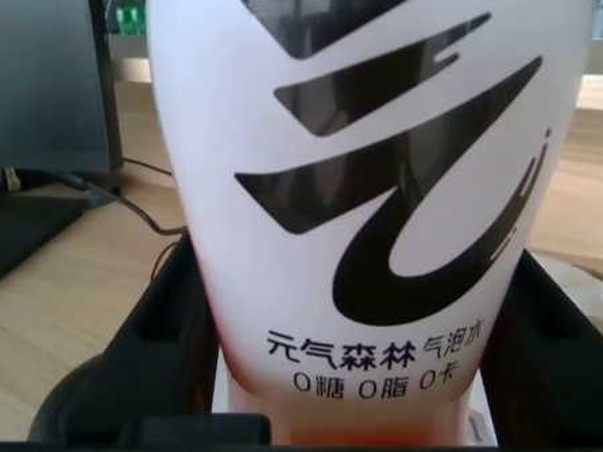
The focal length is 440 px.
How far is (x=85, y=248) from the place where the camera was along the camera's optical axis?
1.432ft

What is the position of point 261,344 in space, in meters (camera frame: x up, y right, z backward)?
(-0.021, -0.007, -0.077)

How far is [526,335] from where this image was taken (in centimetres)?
7.9

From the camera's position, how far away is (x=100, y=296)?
374 millimetres

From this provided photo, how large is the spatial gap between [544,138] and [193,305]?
0.222ft

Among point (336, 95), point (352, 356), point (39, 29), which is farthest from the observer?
point (39, 29)

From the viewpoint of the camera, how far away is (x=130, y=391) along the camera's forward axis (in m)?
0.070

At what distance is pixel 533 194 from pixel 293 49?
0.042 m

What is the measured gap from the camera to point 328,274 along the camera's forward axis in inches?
2.57

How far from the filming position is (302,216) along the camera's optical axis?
0.061m

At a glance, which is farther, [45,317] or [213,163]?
[45,317]

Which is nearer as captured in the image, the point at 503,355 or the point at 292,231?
the point at 292,231

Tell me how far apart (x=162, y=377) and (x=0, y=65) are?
364mm

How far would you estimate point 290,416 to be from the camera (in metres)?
0.085

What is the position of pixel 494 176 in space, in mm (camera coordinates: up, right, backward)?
(7, 26, -60)

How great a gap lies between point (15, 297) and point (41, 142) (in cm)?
13.6

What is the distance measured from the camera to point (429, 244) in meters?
0.063

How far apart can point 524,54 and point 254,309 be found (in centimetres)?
5.3

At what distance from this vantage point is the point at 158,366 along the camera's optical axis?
0.245 feet

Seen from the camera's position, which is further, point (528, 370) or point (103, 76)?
point (103, 76)

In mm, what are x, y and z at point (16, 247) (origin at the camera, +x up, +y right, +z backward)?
(-21, -273, -428)

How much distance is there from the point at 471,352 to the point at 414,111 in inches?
1.99

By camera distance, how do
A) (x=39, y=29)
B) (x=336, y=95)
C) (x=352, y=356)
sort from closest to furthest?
(x=336, y=95) < (x=352, y=356) < (x=39, y=29)
